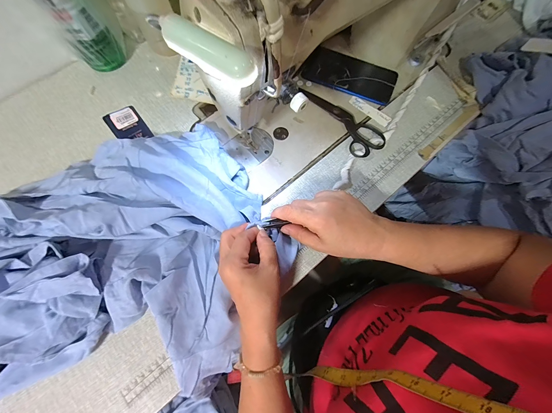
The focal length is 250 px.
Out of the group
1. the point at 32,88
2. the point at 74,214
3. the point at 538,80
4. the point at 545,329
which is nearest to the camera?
the point at 545,329

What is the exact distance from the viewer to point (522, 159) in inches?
15.34

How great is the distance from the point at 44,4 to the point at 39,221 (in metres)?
0.29

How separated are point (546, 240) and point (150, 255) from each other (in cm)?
48.6

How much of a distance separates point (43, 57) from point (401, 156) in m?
0.61

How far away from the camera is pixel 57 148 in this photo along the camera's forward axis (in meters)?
0.39

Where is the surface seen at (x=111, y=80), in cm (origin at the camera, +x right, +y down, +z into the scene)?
(-28.7, -21.9, 42.9)

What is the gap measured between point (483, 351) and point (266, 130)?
36.9 cm

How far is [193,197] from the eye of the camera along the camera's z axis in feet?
1.07

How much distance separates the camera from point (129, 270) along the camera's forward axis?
11.62 inches

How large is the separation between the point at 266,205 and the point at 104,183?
0.705 feet

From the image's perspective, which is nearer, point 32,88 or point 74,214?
point 74,214

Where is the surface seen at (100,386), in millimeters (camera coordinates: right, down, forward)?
(-211, 218, 297)

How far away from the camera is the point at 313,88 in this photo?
427mm

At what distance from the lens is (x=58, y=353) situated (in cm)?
29.5

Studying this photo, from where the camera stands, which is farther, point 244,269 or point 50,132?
point 50,132

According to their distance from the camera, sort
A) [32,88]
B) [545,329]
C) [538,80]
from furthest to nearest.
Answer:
[32,88] > [538,80] > [545,329]

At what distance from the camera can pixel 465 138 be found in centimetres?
43.5

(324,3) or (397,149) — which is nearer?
(324,3)

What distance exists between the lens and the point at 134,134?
396 mm

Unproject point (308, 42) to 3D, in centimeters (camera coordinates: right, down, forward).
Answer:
(3.1, -15.6, 23.4)

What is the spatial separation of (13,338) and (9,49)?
423mm

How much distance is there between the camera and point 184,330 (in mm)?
294
